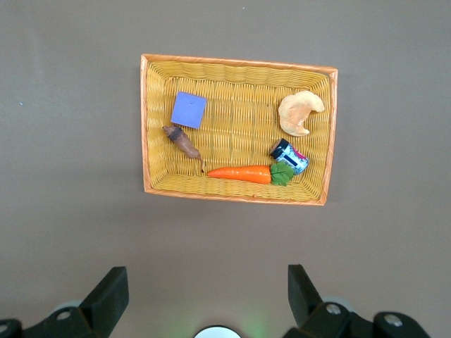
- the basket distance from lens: 60.2 centimeters.
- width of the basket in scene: 39.6 centimeters.
